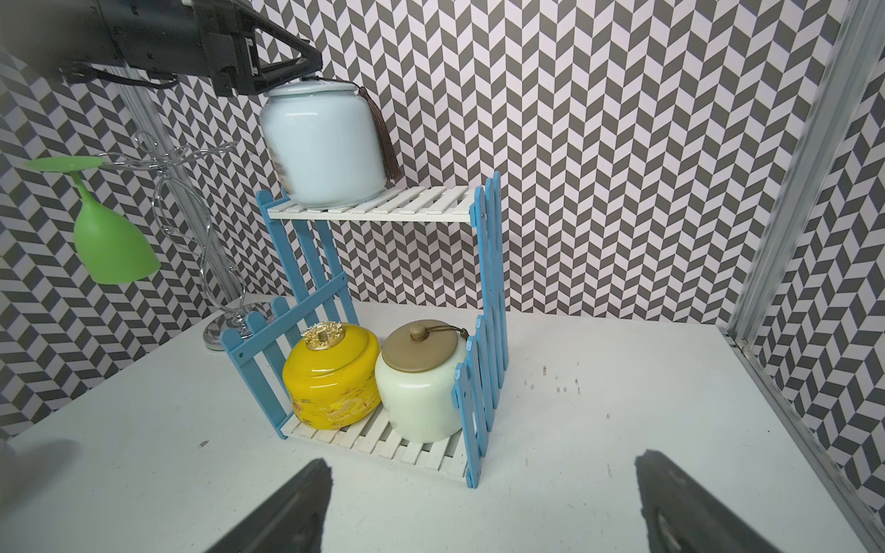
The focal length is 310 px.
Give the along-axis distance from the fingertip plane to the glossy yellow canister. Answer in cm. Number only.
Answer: 23.6
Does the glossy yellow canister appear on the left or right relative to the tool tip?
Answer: left
